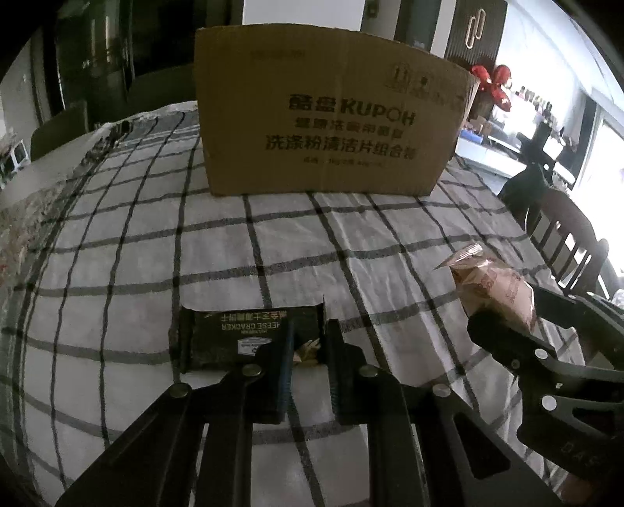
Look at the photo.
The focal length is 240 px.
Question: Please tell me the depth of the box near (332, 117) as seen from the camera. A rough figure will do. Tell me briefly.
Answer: About 154 mm from the camera.

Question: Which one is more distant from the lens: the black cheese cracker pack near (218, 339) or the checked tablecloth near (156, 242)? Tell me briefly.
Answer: The more distant is the checked tablecloth.

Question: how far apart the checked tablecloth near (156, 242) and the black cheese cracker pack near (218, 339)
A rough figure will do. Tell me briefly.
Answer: Estimated: 107 mm.

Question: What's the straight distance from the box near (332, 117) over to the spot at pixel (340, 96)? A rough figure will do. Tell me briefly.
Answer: They're about 19 mm apart.

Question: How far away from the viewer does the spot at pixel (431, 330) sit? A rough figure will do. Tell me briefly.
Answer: 143 mm or so.

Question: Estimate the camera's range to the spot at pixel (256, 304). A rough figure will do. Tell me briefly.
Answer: The spot at pixel (256, 304) sits about 144 mm away.

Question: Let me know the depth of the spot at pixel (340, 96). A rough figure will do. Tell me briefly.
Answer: The spot at pixel (340, 96) sits about 140 mm away.

